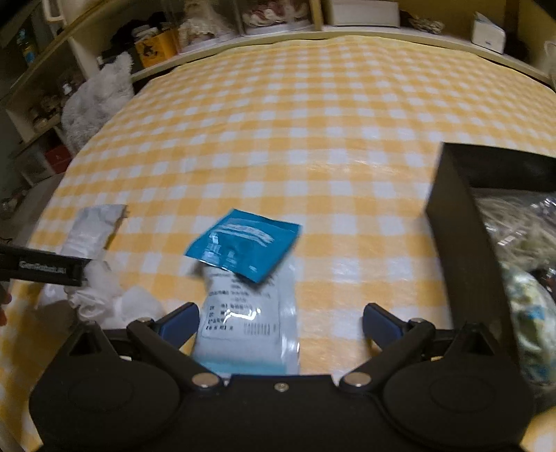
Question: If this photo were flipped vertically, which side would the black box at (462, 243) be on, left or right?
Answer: Right.

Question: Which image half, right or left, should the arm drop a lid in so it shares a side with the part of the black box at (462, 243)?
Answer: Right.

